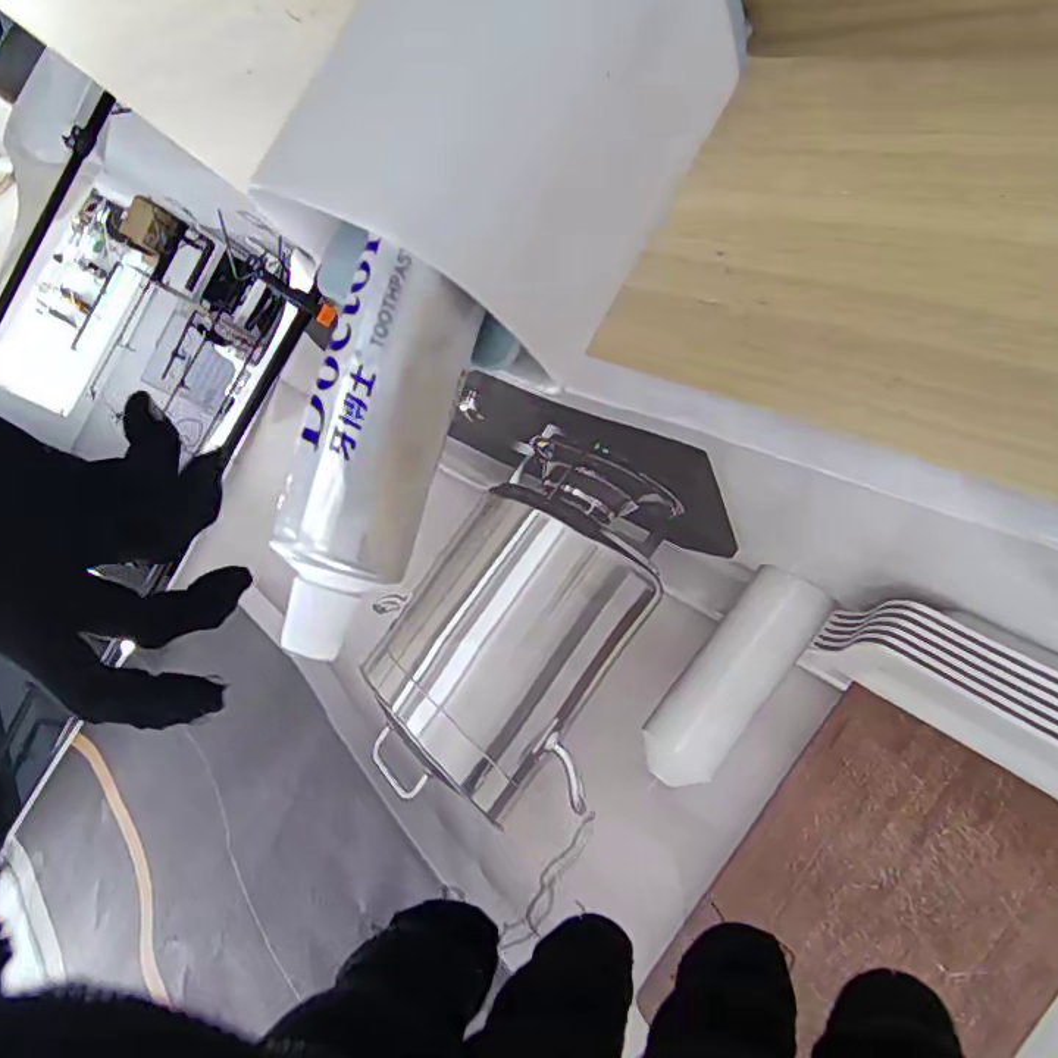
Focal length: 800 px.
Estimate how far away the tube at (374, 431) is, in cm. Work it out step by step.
Real size ≈ 9.8 cm
Edge pixels: (306, 655), (425, 265)
Size in pixels = √((425 - 306)² + (655 - 265)²) = 408 px
Depth = focal length × real size / size in pixels = 800 × 9.8 / 408 = 19.2 cm
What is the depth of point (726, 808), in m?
0.532
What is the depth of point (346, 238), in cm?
21.0
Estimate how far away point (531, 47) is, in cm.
18.2
